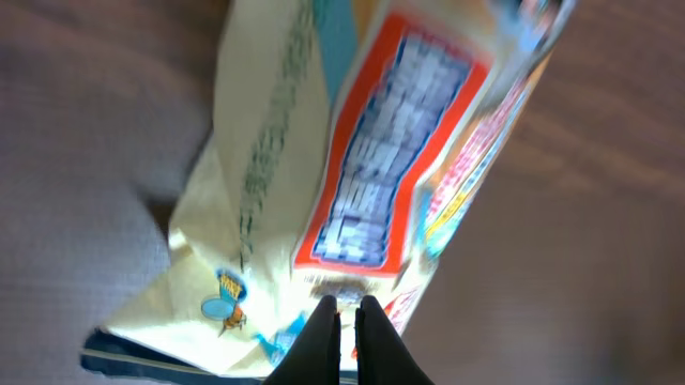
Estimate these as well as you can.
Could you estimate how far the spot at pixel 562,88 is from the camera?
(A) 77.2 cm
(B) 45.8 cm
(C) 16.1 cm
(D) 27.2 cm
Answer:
(C) 16.1 cm
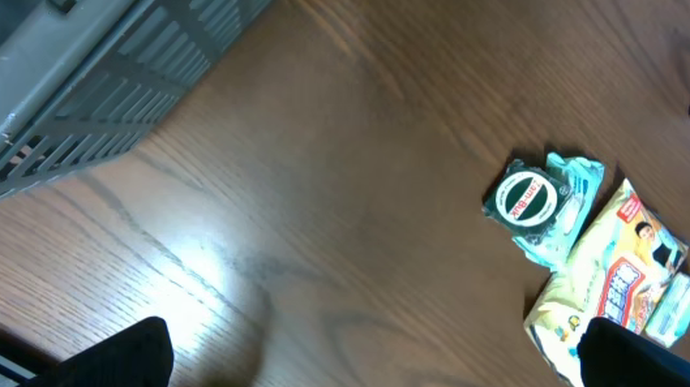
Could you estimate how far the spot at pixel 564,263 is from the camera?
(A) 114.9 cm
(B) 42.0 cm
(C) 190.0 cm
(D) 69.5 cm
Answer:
(B) 42.0 cm
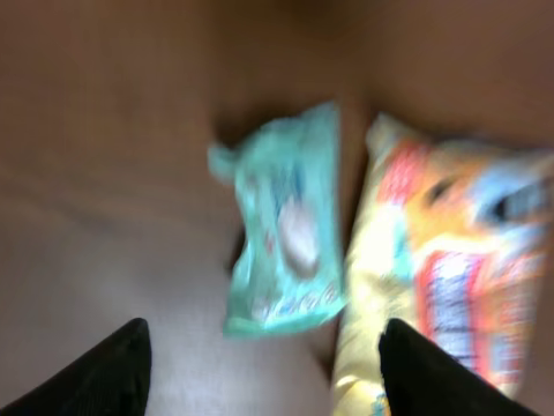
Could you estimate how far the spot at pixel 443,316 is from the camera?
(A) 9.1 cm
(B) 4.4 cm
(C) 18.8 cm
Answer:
(C) 18.8 cm
